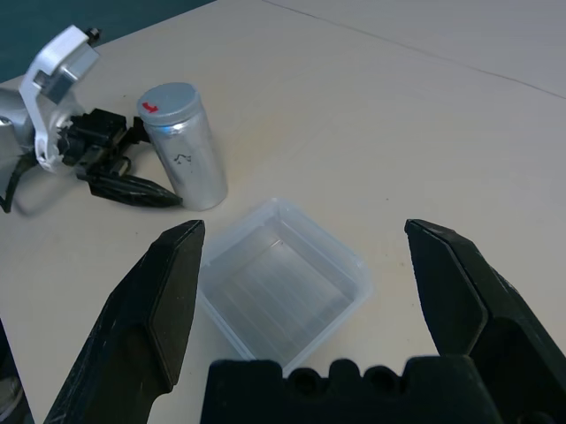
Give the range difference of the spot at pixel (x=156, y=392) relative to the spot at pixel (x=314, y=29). approx. -56.6 centimetres
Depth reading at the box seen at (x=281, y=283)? approx. 29.5 centimetres
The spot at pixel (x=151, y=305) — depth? approx. 8.1 centimetres
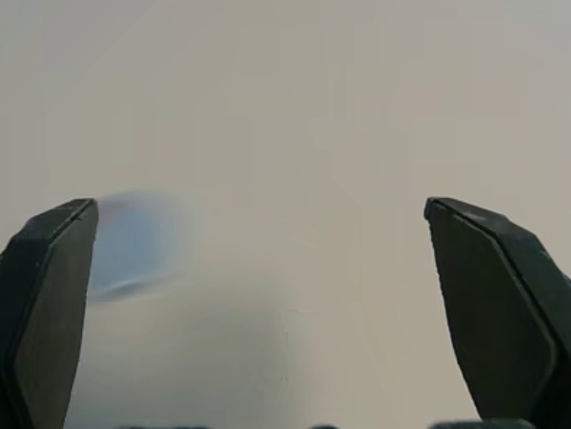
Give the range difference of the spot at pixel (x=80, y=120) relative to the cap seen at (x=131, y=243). approx. 5.2 centimetres
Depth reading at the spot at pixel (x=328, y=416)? approx. 21.7 centimetres
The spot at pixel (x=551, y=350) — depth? approx. 8.5 centimetres
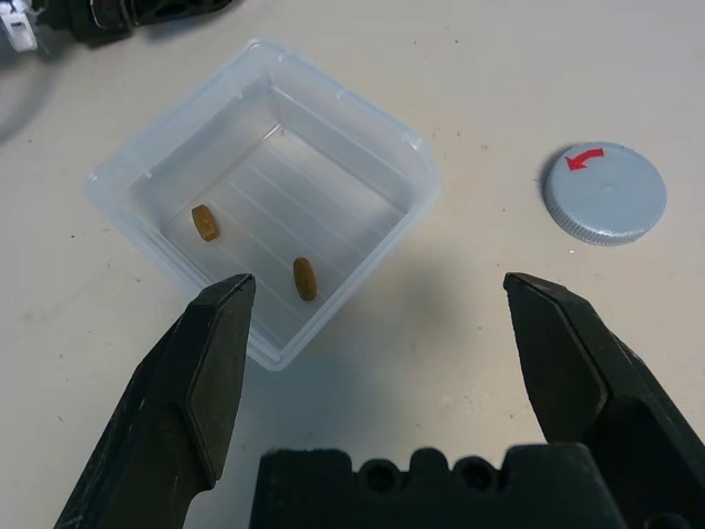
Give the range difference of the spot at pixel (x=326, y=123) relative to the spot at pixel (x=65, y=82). approx. -5.7 centimetres
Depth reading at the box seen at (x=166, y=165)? approx. 20.4 centimetres
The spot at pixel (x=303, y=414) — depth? approx. 18.3 centimetres
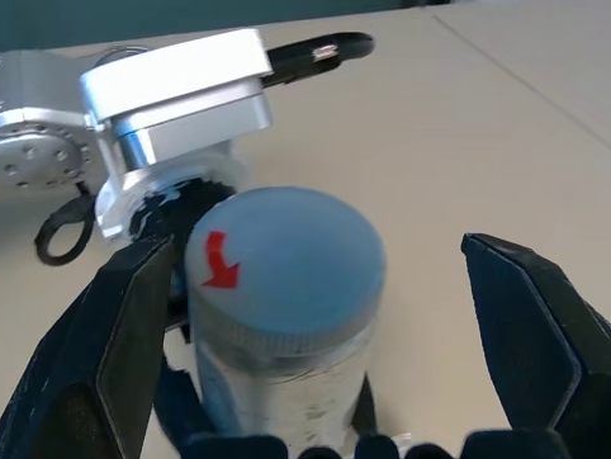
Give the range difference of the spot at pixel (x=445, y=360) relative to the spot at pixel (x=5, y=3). approx. -50.9 centimetres
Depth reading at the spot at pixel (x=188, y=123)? approx. 14.7 centimetres
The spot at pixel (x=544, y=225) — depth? approx. 43.7 centimetres
